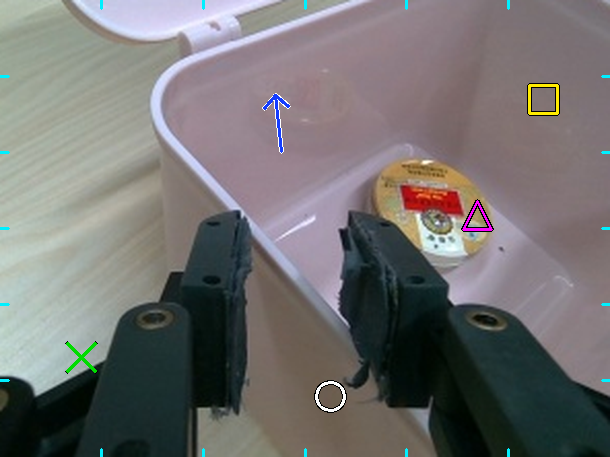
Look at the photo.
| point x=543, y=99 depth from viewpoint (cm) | 25.5 |
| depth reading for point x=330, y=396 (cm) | 11.8 |
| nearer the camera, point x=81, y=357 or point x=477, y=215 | point x=81, y=357 |
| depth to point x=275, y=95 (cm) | 20.2 |
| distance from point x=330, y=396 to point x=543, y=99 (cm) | 21.5 |
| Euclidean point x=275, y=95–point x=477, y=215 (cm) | 13.8 |
